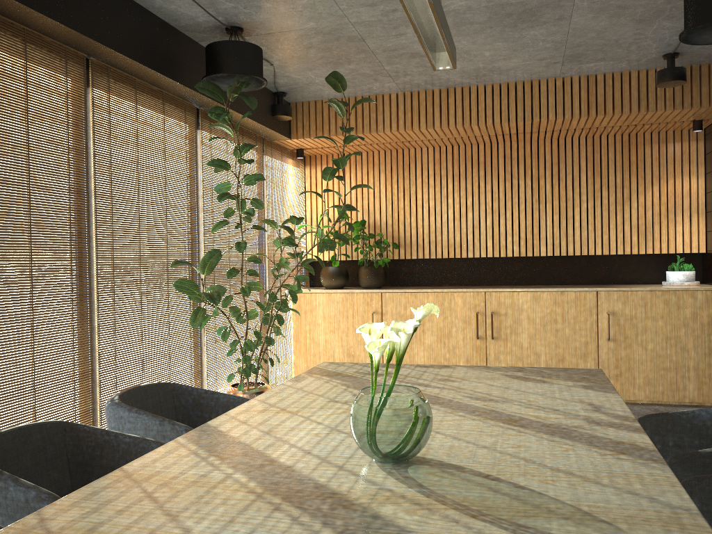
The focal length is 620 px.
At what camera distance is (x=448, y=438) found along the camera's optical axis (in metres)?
2.41

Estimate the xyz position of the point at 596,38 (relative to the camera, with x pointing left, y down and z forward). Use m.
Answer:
(-2.07, -1.96, 5.30)

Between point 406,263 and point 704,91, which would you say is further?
point 406,263

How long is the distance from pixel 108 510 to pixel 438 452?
1.11 metres

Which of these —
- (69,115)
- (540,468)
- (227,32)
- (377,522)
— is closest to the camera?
(377,522)

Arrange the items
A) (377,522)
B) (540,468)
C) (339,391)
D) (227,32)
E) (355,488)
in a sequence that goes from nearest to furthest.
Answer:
(377,522)
(355,488)
(540,468)
(339,391)
(227,32)

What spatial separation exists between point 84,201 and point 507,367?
3.02 m

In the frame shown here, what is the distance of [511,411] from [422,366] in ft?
4.08

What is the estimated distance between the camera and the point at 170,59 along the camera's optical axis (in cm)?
479

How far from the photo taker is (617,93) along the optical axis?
247 inches

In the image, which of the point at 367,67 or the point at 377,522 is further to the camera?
the point at 367,67

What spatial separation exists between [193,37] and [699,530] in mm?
4880

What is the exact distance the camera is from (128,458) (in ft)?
9.09

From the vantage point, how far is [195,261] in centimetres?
556

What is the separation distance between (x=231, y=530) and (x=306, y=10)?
12.9 ft

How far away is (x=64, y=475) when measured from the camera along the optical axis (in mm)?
2789

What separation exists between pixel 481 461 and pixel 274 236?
5506mm

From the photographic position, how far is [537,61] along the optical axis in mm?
5885

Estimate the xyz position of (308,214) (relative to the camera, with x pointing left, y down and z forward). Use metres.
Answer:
(0.65, -0.71, 8.37)

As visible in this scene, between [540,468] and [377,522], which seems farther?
[540,468]

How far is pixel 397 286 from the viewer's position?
27.1 feet

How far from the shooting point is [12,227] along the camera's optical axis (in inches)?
141

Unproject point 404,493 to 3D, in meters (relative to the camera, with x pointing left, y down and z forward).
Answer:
(-0.14, 0.68, 1.85)
